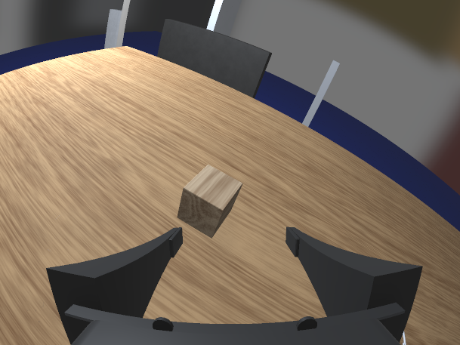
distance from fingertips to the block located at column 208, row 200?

Close to 109 mm.

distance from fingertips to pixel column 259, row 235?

Close to 168 mm.

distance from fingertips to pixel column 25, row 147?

Close to 377 mm.

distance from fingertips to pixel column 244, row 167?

Close to 271 mm.

